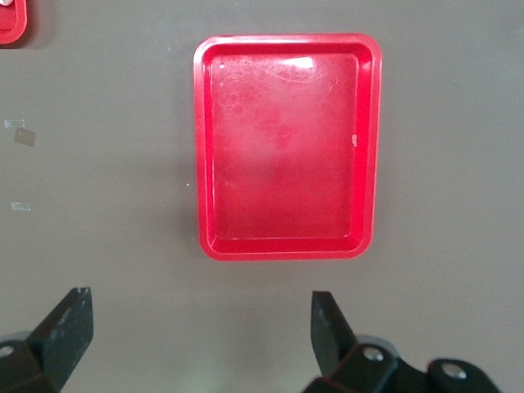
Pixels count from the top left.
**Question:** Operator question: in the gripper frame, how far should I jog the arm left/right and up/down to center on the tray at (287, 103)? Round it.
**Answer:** right 10 centimeters, then up 10 centimeters

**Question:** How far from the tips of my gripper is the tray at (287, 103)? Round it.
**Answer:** 43 centimeters

